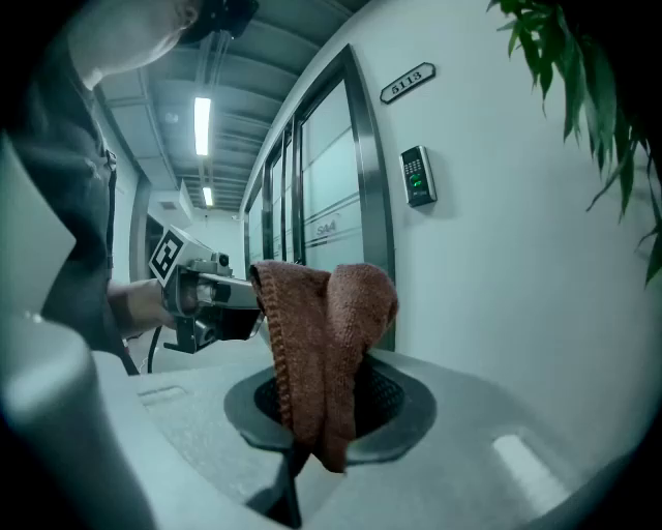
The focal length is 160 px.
depth from camera for the surface at (235, 286)
In metres, please. A rough figure will do.
Around 0.16 m.
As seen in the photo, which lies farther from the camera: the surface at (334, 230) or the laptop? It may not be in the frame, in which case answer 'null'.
null
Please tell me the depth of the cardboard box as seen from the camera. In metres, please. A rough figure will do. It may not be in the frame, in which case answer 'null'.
null
Can you tell if the cloth is more than 0.034 m away from the camera? (Y/N)
It may not be in the frame, in which case answer 'null'.
Y
